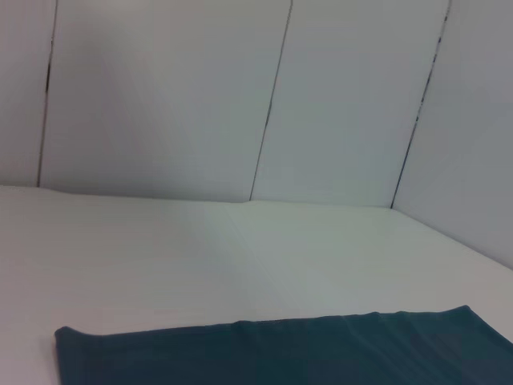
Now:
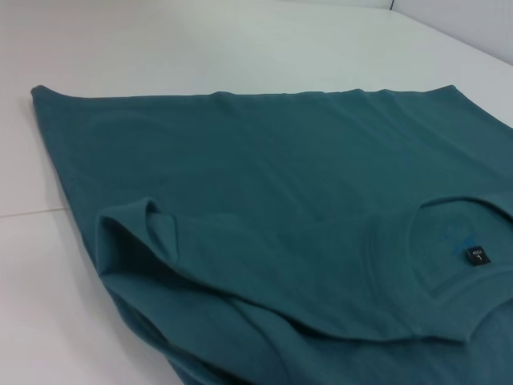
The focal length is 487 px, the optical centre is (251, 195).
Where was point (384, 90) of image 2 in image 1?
[400, 312]
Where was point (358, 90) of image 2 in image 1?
[376, 313]
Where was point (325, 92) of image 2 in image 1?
[342, 316]
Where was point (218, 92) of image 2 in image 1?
[238, 322]
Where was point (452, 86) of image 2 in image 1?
[466, 306]
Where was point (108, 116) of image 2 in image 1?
[130, 360]
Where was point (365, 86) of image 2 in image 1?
[380, 305]
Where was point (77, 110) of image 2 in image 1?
[99, 353]
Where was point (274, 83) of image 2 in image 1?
[291, 305]
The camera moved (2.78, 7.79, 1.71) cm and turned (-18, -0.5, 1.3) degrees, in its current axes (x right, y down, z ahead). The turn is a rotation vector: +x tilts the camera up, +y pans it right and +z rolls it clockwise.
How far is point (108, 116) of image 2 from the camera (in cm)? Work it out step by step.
Match in image 1: (130, 360)
Lens distortion: small
With the camera's turn undone = (130, 360) rotated by (18, 0.5, -1.3) degrees = (143, 203)
Shift in y = 203 - 116 = 87 px
Pixels from centre = 203 - 195 = 8 px
Depth = (focal length * move down - pixels from centre * move ahead) / shift = (487 * 7.79 - 8 * 1.71) / 87 = (3793.73 - 13.68) / 87 = 3780.05 / 87 = 43.4 cm
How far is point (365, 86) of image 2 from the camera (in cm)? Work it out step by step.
Match in image 1: (380, 305)
Lens distortion: small
With the camera's turn undone = (380, 305) rotated by (18, 0.5, -1.3) degrees = (383, 147)
Shift in y = 147 - 86 = 61 px
Pixels from centre = 147 - 195 = -48 px
Depth = (focal length * move down - pixels from centre * move ahead) / shift = (487 * 7.79 - (-48) * 1.71) / 61 = (3793.73 - (-82.08)) / 61 = 3875.81 / 61 = 63.5 cm
